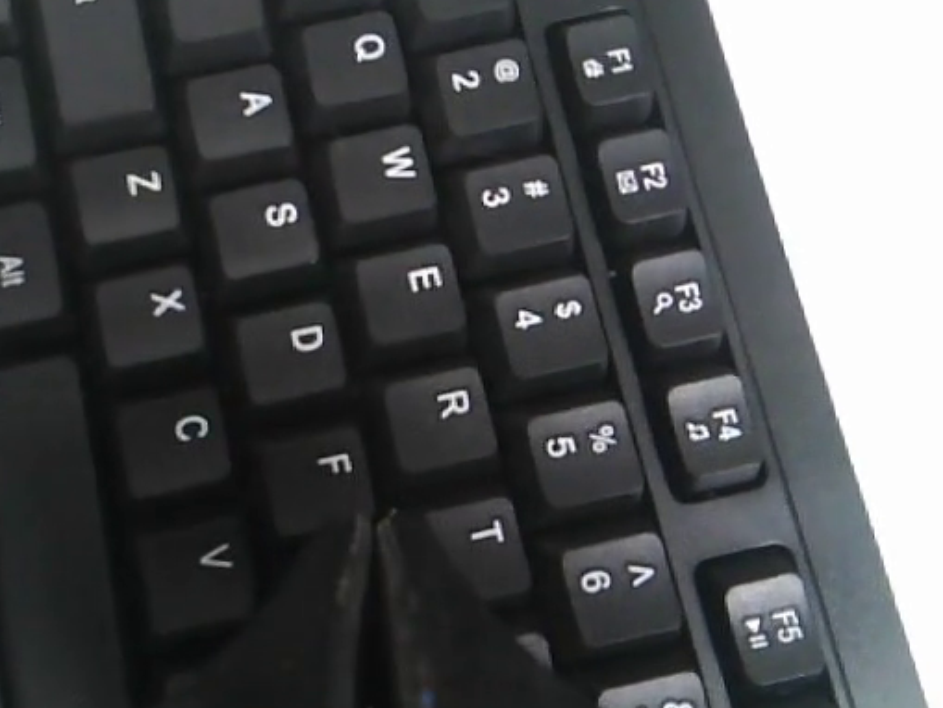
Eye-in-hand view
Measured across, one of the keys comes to 1.5cm.
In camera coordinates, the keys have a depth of 13.6cm.
